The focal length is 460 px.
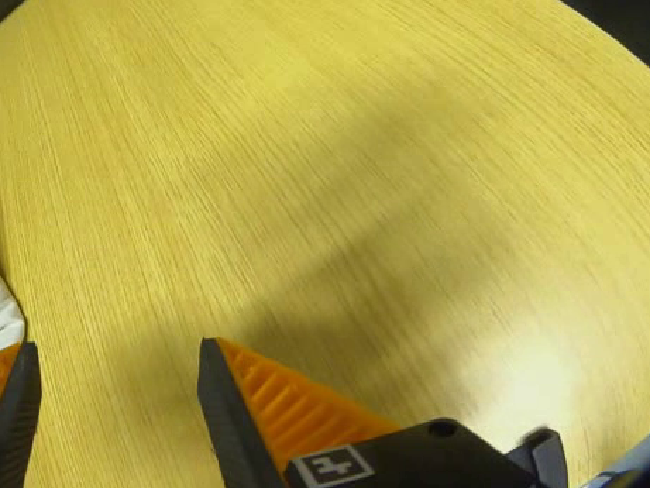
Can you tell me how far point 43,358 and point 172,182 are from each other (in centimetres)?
17.0

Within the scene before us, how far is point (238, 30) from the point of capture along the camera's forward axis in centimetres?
30.4

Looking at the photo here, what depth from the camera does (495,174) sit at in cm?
22.1

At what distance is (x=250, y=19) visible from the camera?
305 millimetres

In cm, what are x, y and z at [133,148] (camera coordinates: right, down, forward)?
(-13.9, -7.9, 29.9)

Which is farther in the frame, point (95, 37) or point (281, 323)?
point (95, 37)

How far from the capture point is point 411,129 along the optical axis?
0.242m

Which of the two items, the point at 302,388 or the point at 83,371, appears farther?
the point at 83,371

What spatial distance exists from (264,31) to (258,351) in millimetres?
245

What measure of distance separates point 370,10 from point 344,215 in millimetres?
160

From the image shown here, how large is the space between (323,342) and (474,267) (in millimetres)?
82

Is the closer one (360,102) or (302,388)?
(302,388)

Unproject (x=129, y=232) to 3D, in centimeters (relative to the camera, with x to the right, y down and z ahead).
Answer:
(-12.8, -0.7, 27.7)

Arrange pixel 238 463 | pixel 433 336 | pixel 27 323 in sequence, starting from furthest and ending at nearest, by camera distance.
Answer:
pixel 27 323 > pixel 433 336 > pixel 238 463

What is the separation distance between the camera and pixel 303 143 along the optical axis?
259 mm

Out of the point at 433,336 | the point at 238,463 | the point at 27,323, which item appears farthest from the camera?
the point at 27,323

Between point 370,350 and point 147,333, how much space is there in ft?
0.432

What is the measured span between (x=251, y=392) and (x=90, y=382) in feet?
0.599

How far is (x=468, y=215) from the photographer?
22.1 cm

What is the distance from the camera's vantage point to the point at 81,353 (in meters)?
0.259

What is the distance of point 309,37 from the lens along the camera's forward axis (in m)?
0.281

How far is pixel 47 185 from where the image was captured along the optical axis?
31.6 cm

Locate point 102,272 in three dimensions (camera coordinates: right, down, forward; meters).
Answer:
(-0.145, 0.025, 0.274)
